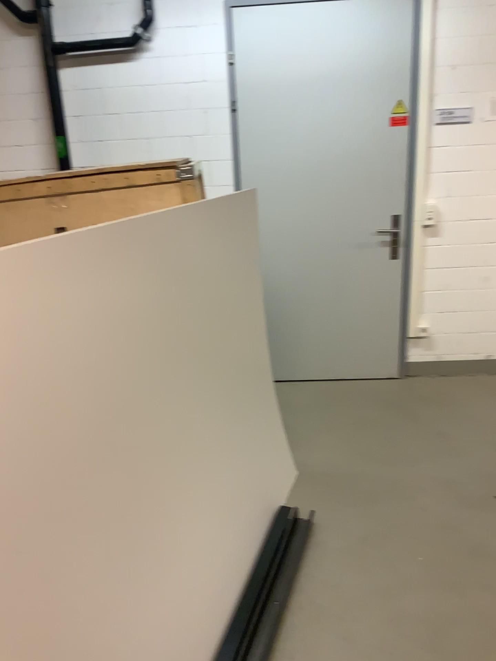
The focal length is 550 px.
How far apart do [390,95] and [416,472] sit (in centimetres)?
213

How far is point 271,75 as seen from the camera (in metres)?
3.20

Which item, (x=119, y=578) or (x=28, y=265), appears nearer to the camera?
(x=28, y=265)

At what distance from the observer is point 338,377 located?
12.3 ft

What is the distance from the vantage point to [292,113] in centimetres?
326

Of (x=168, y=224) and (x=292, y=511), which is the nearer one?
(x=168, y=224)

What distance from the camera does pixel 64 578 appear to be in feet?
4.09

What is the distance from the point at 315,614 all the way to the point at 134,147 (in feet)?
8.96

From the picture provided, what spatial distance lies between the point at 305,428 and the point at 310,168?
1.57 metres

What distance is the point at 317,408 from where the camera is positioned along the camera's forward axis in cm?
337

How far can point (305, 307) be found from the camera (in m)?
3.62

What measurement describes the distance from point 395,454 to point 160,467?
5.13 ft

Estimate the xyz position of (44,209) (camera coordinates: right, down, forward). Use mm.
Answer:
(-699, -393, 1887)

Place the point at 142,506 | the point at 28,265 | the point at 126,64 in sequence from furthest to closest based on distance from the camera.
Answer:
the point at 126,64 > the point at 142,506 > the point at 28,265

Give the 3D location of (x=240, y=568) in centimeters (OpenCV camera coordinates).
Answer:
(-2, 89, 200)

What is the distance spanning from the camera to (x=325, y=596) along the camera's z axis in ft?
6.39

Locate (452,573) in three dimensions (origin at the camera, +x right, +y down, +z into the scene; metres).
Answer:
(0.76, 0.92, 2.03)

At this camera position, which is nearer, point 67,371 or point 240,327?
point 67,371

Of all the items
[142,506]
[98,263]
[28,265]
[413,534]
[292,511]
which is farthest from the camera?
[292,511]

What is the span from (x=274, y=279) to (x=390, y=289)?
0.76 metres

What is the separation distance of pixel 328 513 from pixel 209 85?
2.47 m

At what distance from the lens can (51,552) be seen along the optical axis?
1220mm

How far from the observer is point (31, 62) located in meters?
3.27
